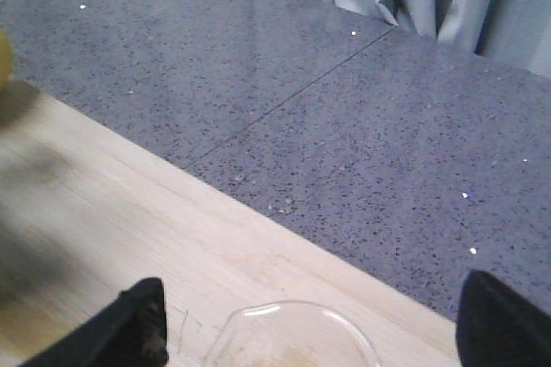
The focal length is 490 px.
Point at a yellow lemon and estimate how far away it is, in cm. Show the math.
Location: (4, 52)
Edge pixels: (4, 32), (4, 85)
Apparent size = 85 - 32 = 53 px
True size ~ 3.1 cm
Depth = focal length * true size / apparent size = 490 * 3.1 / 53 = 28.7 cm
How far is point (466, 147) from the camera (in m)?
0.36
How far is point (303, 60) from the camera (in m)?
0.44
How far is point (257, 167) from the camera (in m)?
0.32
